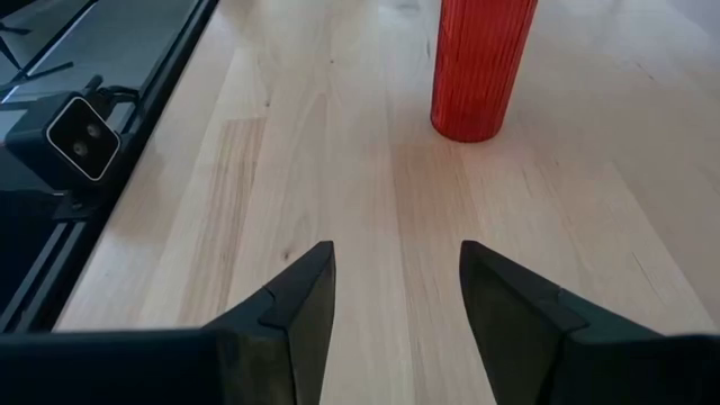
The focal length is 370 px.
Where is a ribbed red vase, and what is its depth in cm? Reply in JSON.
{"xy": [484, 24], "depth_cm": 19.2}
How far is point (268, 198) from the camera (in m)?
0.237
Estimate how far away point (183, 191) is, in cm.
24.6
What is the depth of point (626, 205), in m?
0.213
